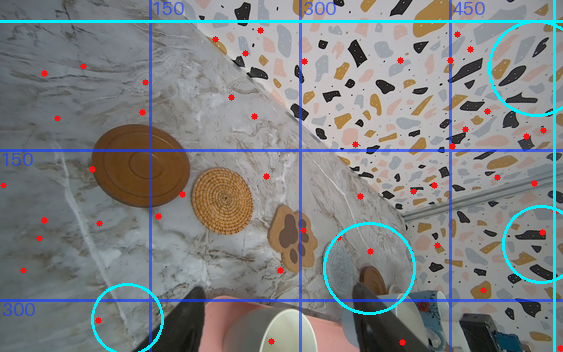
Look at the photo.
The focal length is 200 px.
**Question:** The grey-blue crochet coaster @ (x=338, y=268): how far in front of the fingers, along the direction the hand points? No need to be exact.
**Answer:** 10 inches

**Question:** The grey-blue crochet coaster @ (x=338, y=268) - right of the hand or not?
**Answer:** yep

